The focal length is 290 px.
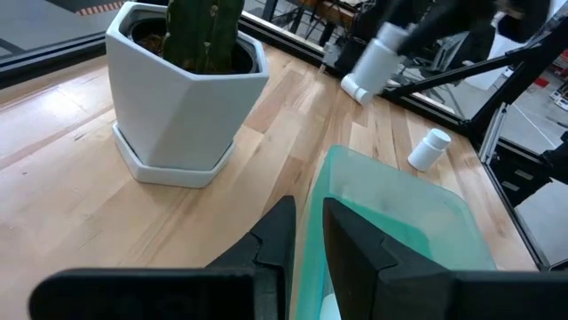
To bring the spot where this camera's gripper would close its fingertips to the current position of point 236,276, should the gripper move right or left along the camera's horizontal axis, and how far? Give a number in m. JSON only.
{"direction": "left", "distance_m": 0.016}

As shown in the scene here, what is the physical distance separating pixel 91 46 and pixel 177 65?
275mm

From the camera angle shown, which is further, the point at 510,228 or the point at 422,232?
the point at 510,228

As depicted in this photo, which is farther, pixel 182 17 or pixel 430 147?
pixel 430 147

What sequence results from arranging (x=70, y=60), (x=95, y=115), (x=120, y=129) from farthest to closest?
(x=70, y=60)
(x=95, y=115)
(x=120, y=129)

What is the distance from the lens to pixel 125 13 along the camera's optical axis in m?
0.239

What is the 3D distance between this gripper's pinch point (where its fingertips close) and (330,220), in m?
0.020

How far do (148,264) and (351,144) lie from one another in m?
0.370

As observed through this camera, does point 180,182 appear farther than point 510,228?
No

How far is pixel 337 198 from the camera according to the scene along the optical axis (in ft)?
1.257

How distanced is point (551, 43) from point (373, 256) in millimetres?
804

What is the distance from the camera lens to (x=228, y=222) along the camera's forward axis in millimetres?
292

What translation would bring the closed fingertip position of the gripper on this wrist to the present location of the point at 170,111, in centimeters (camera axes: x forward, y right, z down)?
(12.1, -10.3, -6.0)

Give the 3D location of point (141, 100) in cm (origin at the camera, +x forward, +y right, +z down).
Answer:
(23.6, -11.9, -5.1)

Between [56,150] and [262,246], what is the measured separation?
31.0cm

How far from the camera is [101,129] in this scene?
32.3 cm

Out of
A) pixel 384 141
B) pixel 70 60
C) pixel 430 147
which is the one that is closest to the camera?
pixel 70 60

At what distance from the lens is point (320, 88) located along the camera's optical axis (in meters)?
0.643

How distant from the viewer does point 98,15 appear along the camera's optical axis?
2.520 metres

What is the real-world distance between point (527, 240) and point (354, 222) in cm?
55.6

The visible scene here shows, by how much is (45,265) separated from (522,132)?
4.313 meters

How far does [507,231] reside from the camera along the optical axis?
0.473 m

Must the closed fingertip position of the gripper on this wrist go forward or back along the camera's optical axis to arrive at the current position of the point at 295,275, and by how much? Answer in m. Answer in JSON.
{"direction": "forward", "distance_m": 0.165}

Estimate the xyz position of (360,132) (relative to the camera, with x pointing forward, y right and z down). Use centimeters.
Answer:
(54.8, 14.2, -5.6)

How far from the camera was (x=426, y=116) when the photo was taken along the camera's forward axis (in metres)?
0.753

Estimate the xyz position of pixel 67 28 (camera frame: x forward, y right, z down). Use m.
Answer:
(2.187, -1.679, -1.027)

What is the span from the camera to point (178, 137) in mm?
256
